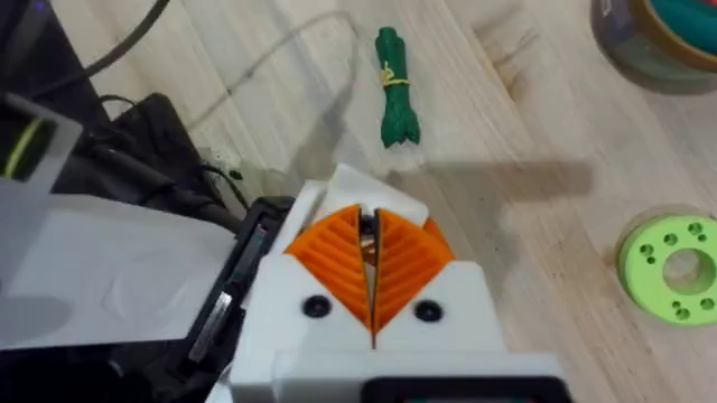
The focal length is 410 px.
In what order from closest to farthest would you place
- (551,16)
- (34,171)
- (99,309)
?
(34,171) → (99,309) → (551,16)

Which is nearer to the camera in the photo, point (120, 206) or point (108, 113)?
point (120, 206)

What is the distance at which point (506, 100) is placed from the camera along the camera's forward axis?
0.36 m

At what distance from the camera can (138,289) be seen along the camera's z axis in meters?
0.17

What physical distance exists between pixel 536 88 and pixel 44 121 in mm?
347

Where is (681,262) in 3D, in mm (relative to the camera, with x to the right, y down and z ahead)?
(266, 56, 341)

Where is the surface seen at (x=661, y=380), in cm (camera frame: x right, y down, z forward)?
(25.6, 15.9, 35.2)

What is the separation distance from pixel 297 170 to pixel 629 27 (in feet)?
0.94

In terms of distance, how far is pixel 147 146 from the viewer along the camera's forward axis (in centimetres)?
41.4

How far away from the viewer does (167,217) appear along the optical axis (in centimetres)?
18.0

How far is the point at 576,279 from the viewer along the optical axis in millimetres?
359

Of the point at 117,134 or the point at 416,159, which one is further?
the point at 117,134

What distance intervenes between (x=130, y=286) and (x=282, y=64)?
28.1cm

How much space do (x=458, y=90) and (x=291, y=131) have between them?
0.528ft

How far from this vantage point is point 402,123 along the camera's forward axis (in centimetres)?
35.5

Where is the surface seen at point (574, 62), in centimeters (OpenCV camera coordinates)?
(18.0, -11.4, 34.9)

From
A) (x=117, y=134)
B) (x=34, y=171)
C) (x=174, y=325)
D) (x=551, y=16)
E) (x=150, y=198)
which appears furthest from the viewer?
(x=117, y=134)

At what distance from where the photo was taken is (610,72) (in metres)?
0.34

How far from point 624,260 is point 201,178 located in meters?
0.39

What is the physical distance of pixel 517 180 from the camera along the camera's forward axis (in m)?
0.36

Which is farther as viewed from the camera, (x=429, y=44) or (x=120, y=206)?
(x=429, y=44)

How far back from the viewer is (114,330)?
167mm
